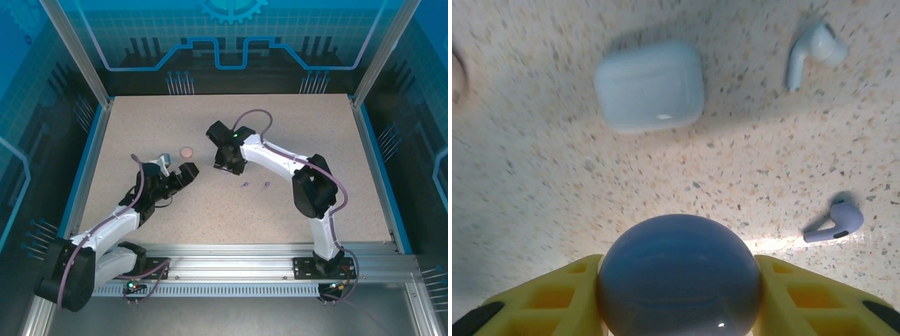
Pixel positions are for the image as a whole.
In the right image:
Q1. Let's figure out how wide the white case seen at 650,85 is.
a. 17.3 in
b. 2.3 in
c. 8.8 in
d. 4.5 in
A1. b

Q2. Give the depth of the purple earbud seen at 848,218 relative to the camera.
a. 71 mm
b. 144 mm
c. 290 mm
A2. b

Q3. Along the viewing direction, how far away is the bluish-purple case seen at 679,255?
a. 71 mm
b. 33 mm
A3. a

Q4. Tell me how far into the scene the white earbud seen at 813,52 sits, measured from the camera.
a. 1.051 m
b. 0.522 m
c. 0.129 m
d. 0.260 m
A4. c

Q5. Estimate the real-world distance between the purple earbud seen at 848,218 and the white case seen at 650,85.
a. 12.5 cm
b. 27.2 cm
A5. a

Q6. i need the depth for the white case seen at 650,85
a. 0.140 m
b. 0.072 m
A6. a

